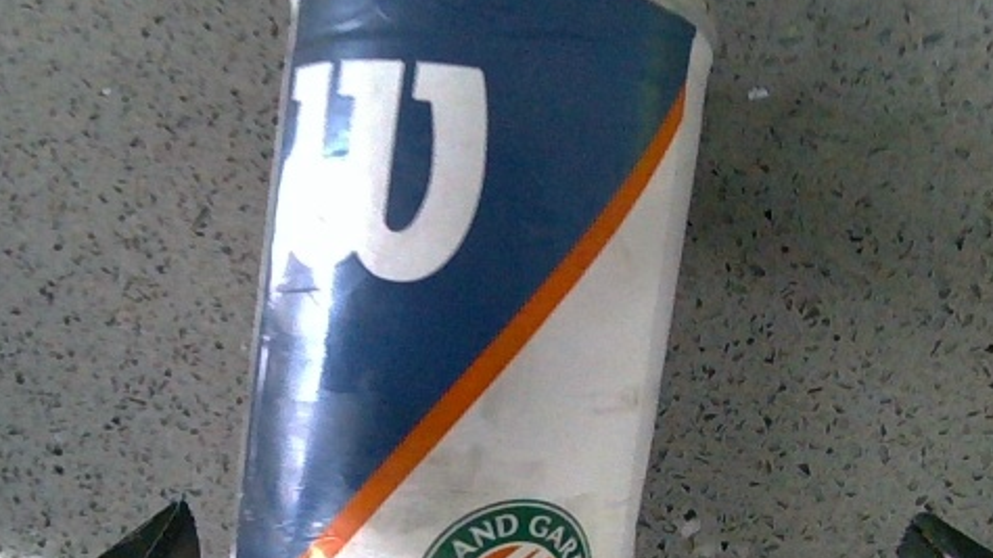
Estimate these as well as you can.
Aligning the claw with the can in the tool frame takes 0.3 inches left and 0.2 inches up.
